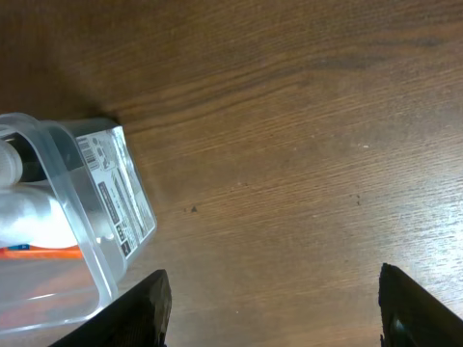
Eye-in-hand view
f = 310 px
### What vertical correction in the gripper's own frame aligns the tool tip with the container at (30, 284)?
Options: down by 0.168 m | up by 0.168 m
down by 0.168 m

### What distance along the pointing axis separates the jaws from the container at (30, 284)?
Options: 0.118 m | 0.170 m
0.170 m

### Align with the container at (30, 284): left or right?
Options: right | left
left

